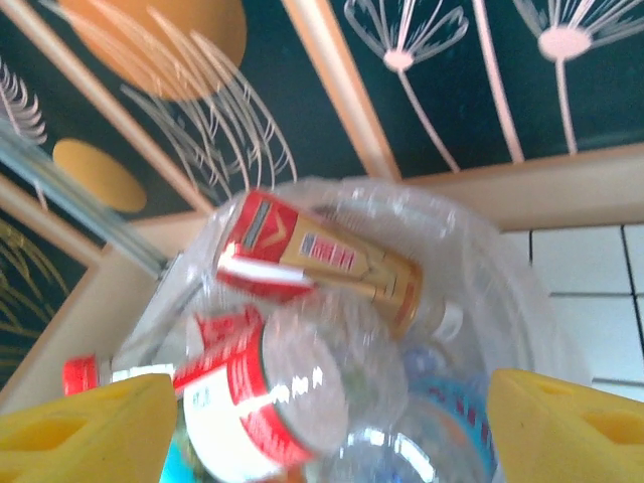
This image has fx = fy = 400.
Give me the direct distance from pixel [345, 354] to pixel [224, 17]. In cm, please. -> 39.7 cm
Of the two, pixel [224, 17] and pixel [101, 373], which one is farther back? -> Pixel [224, 17]
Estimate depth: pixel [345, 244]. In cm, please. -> 26.8 cm
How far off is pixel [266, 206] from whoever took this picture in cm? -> 26.1 cm
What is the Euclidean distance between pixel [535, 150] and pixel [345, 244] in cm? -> 31.2 cm
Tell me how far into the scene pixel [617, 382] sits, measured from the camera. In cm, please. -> 38.9 cm
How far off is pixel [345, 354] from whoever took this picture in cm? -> 17.3 cm
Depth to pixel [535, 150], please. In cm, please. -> 45.1 cm
